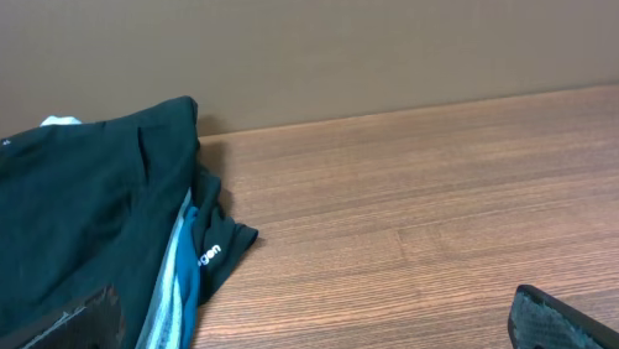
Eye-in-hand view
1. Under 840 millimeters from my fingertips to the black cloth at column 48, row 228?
yes
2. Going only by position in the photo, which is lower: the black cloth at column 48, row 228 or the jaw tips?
the jaw tips
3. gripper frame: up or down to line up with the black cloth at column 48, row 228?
down
